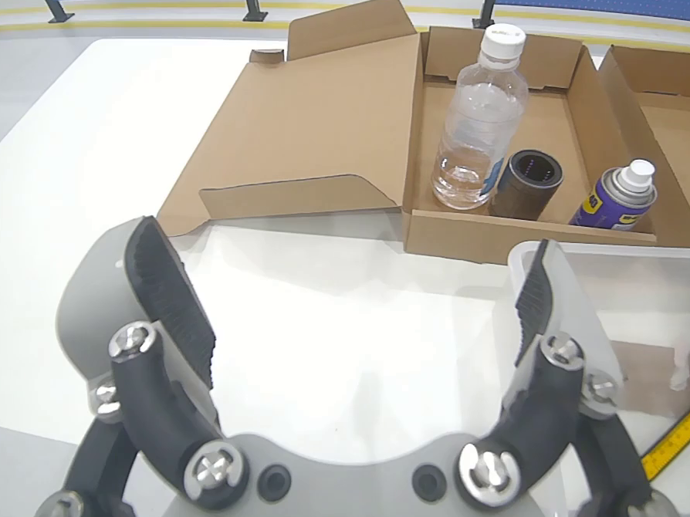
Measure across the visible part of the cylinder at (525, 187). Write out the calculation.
Real span ≈ 4.8 cm
Edge pixels: (501, 175), (550, 199)
Span in the image = √((550 − 501)² + (199 − 175)²) = 55 px
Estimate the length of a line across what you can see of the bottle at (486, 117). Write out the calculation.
Real span ≈ 5.9 cm
Edge pixels: (449, 107), (517, 127)
Span in the image = √((517 − 449)² + (127 − 107)²) = 71 px
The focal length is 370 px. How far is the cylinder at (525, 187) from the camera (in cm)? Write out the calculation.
Distance = focal length × real span / span in the image = 370 × 4.8 / 55 = 32.3 cm
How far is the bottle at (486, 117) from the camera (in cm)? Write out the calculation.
Distance = focal length × real span / span in the image = 370 × 5.9 / 71 = 30.7 cm
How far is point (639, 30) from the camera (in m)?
2.139
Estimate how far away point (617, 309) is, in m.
0.331
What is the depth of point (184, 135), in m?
0.488
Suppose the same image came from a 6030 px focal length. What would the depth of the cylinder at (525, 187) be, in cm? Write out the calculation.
Distance = focal length × real span / span in the image = 6030 × 4.8 / 55 = 526.3 cm
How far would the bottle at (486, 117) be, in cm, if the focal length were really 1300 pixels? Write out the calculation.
Distance = focal length × real span / span in the image = 1300 × 5.9 / 71 = 108.0 cm
